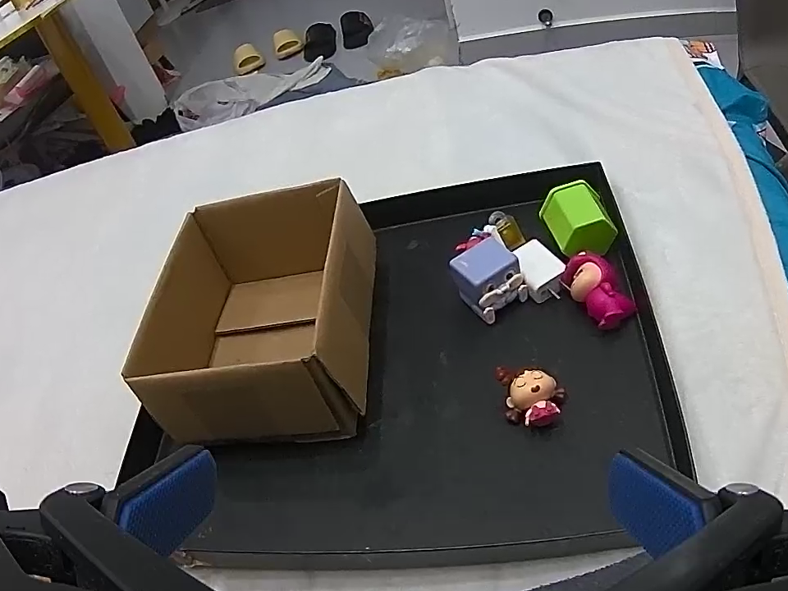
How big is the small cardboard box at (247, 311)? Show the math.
Physical size ≈ 16.7 cm
Endpoints: (143, 314), (370, 308)
Size in the image = √((370 − 143)² + (314 − 308)²) = 227 px
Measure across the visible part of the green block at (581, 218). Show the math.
Physical size ≈ 4.6 cm
Endpoints: (552, 235), (603, 207)
Size in the image = √((603 − 552)² + (235 − 207)²) = 58 px
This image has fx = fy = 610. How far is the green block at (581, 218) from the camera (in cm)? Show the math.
Depth = focal length × physical size ÷ size in the image = 610 × 4.6 ÷ 58 = 48.4 cm
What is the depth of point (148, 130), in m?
1.703
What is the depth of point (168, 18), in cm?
262.1
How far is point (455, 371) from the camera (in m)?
0.439
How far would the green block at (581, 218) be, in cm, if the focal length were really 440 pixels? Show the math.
Depth = focal length × physical size ÷ size in the image = 440 × 4.6 ÷ 58 = 34.9 cm
